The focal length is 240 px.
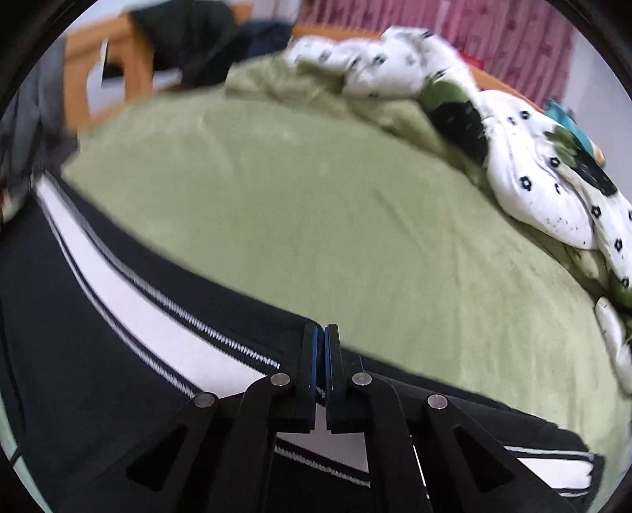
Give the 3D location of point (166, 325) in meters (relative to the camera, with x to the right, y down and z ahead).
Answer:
(-0.101, 0.037, 0.133)

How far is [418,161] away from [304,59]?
14.30 inches

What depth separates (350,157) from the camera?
34.0 cm

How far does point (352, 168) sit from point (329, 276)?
0.627 ft

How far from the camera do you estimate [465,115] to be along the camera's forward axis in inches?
13.06

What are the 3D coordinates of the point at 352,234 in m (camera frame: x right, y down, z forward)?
(0.030, -0.032, 0.233)

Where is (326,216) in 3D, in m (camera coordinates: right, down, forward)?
(0.005, -0.053, 0.244)

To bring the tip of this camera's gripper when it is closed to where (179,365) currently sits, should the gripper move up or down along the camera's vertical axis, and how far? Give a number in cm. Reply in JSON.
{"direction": "down", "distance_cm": 2.1}

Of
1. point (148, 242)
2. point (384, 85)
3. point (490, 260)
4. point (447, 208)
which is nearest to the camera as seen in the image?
point (148, 242)

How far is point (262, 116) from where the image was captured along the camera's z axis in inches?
16.64

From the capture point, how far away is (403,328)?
0.588 feet

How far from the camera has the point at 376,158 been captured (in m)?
0.353

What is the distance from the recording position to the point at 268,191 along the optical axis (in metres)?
0.258

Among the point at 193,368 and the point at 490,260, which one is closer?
the point at 193,368

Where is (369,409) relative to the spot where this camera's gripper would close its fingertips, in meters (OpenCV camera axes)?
(0.014, 0.006, -0.065)

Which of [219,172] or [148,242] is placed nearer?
[148,242]

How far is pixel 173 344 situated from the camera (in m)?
0.126

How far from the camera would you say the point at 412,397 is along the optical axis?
0.067 metres

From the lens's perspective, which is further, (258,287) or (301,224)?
(301,224)

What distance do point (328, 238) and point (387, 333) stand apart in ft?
0.333

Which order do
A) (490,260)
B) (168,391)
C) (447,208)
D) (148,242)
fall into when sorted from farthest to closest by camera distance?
(447,208) → (490,260) → (148,242) → (168,391)

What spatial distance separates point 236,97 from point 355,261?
2.084ft

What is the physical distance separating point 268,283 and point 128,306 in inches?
4.41

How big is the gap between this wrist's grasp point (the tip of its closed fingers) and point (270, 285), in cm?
7.2

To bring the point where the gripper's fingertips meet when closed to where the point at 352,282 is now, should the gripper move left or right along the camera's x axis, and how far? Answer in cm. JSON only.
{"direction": "right", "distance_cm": 2.4}

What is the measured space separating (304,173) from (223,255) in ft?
0.517

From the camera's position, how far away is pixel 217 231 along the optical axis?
211mm
